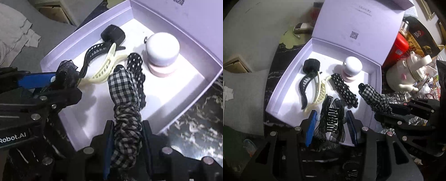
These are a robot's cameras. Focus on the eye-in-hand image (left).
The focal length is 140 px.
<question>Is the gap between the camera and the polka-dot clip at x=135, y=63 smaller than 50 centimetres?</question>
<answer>yep</answer>
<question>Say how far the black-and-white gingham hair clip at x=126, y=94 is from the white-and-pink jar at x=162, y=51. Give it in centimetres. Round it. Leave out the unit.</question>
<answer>9</answer>
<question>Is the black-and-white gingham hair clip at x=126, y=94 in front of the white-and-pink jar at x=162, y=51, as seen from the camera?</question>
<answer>yep</answer>
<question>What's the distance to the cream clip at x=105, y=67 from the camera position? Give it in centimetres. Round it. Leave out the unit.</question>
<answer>24</answer>
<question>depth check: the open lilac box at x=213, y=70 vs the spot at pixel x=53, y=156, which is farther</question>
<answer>spot at pixel x=53, y=156</answer>
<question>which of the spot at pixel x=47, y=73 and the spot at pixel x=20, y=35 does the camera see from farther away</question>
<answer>spot at pixel x=20, y=35</answer>
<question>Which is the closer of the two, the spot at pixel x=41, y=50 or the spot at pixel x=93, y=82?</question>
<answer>spot at pixel x=93, y=82</answer>
